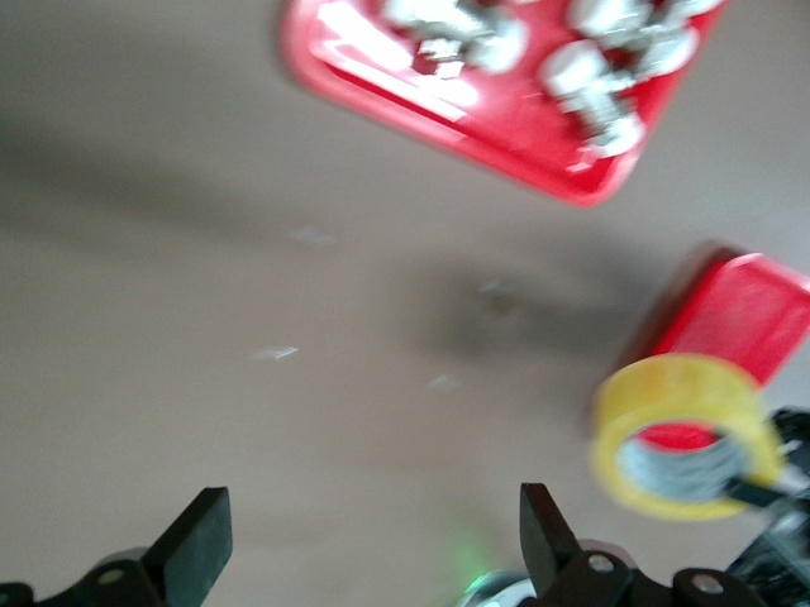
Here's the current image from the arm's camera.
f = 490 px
left or right from the fingertips to the yellowish tape: right
remaining end effector advance to the yellowish tape: 18.4 cm
